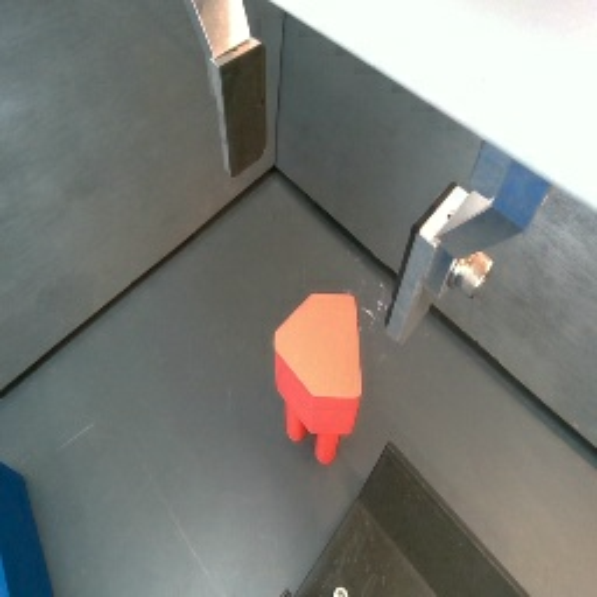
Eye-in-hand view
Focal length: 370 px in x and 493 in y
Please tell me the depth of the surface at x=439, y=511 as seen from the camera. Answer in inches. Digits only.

9

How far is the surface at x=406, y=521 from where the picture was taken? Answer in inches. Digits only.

10

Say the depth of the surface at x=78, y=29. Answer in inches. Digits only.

12

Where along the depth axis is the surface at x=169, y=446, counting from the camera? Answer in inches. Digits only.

11

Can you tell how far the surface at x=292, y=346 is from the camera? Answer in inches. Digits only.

8

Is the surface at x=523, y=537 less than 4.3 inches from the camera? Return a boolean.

False

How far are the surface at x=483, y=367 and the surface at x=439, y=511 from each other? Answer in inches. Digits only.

5

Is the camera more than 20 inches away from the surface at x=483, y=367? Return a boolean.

False

